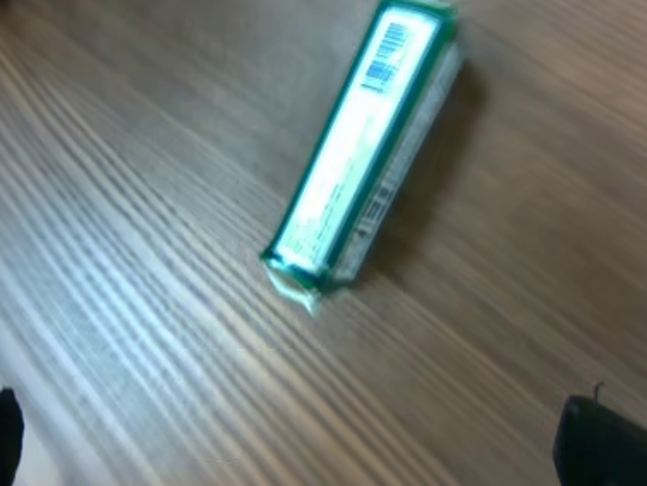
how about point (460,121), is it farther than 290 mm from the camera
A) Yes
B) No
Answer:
B) No
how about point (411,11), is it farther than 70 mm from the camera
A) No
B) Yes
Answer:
B) Yes
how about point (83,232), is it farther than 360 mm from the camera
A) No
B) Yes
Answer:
A) No
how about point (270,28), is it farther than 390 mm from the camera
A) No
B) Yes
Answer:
A) No
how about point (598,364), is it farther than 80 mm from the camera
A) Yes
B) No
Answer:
A) Yes
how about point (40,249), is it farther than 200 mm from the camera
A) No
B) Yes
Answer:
B) Yes
